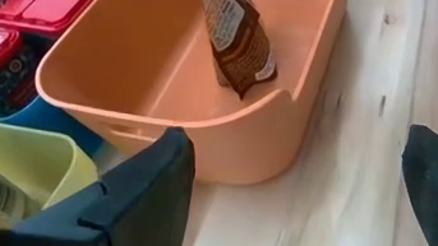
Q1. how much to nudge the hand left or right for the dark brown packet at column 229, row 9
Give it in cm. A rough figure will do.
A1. 3 cm to the left

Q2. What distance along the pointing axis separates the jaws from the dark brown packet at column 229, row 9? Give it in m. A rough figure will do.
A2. roughly 0.16 m

